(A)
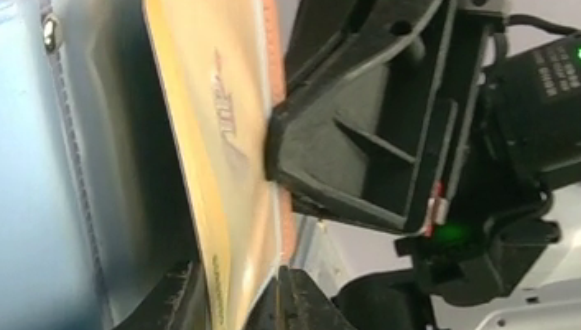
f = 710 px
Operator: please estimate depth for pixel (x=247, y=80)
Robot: approx. 17.2 cm
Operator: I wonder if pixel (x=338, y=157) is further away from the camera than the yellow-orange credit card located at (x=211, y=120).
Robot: yes
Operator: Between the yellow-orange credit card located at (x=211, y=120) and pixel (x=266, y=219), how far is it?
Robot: approx. 5.1 cm
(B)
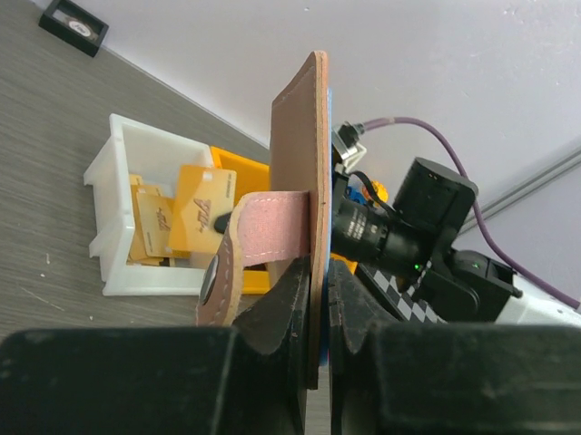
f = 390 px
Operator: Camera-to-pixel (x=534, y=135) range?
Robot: approx. 83.0 cm
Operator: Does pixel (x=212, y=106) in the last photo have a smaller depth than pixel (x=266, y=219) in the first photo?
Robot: no
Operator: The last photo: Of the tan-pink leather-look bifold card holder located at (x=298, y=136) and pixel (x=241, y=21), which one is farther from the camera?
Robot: pixel (x=241, y=21)
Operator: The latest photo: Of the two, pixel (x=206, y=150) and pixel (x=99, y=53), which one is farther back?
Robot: pixel (x=99, y=53)
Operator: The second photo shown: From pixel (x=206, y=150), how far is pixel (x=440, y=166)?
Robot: approx. 27.8 cm
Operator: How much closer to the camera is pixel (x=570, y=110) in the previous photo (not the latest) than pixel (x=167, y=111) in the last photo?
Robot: 29.3 cm
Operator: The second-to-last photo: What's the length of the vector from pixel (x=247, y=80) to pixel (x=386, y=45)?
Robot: approx. 7.1 cm
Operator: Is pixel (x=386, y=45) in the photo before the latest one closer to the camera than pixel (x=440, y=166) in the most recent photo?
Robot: yes
